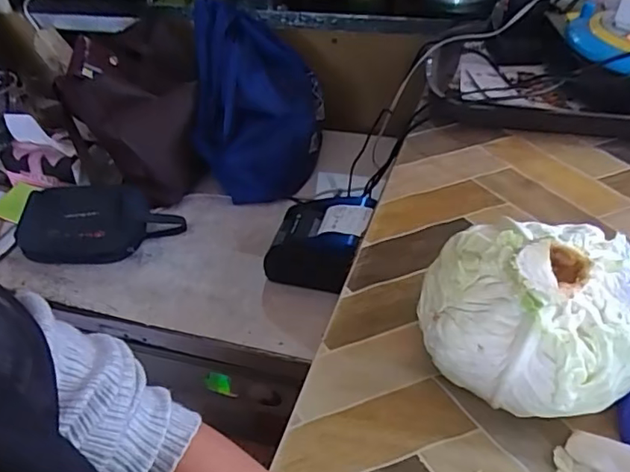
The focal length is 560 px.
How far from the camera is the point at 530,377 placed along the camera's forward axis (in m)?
0.367

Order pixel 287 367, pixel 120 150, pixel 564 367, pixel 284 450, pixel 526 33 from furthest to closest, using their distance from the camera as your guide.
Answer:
pixel 120 150, pixel 526 33, pixel 287 367, pixel 284 450, pixel 564 367

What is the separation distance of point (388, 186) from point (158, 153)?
1.315 feet

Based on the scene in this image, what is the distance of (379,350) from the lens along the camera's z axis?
464mm

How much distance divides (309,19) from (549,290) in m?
0.755

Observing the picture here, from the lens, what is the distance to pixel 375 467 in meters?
0.389

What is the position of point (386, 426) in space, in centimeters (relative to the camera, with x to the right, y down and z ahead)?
(5.3, 14.3, 41.2)

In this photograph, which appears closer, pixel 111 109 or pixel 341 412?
pixel 341 412

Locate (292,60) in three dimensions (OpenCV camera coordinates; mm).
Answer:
(-38, -286, 928)

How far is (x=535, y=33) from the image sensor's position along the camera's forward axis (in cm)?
77.7

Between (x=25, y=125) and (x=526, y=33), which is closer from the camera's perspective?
(x=526, y=33)

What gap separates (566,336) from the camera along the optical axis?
0.362 meters

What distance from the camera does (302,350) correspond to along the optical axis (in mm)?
693

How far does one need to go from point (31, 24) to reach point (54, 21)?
4.5 cm

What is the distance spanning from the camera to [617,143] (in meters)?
0.674

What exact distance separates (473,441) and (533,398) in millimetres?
60

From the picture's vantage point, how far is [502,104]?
0.684 m

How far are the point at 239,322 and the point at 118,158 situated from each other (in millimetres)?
354

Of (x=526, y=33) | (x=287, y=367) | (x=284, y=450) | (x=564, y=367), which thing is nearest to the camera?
(x=564, y=367)

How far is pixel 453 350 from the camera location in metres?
0.390

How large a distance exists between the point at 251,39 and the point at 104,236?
37.9 centimetres

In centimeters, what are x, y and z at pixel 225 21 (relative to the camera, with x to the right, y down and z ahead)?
(-13.4, -32.1, 85.3)
